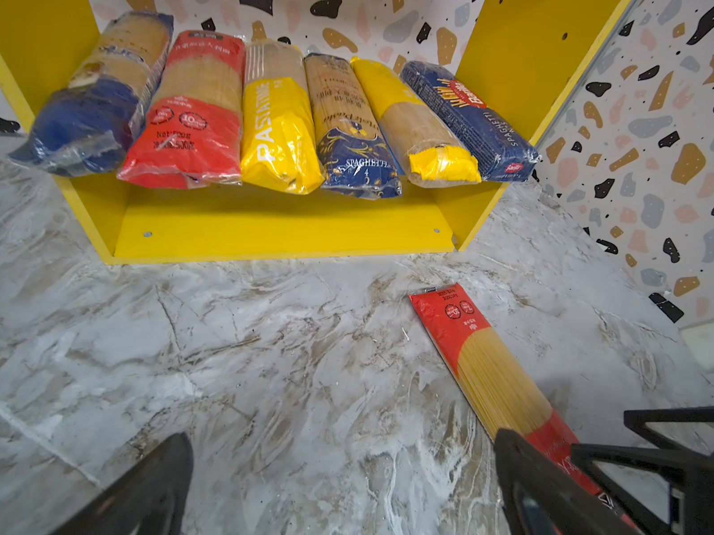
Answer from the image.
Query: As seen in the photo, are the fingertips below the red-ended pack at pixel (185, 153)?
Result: yes
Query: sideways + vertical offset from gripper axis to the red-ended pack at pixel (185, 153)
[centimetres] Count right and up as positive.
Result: -12.1, 6.7
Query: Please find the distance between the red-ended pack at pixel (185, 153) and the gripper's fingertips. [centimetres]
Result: 23.6
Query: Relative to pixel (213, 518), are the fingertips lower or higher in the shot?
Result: higher
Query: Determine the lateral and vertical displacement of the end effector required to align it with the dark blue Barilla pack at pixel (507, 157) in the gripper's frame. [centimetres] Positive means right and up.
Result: 18.5, 5.4
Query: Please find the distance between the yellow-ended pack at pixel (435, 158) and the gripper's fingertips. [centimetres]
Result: 28.8
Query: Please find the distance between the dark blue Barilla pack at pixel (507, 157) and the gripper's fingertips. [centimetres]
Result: 35.2
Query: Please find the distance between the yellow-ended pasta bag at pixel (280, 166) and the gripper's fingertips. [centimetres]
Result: 22.9
